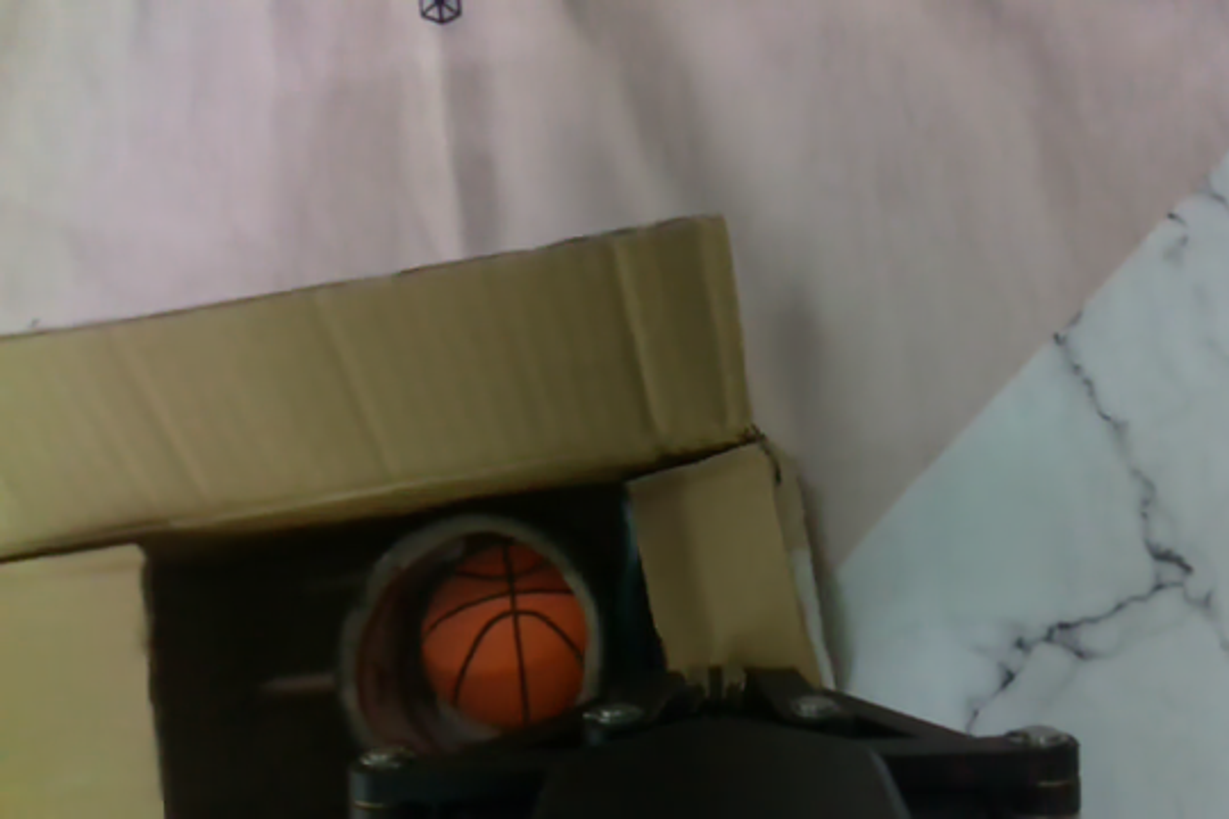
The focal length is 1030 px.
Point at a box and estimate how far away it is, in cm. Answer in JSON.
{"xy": [513, 374], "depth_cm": 23.7}
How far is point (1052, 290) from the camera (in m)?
0.385
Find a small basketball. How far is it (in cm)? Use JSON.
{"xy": [504, 629], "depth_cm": 32.8}
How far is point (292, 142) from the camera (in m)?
0.410
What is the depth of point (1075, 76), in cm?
39.1
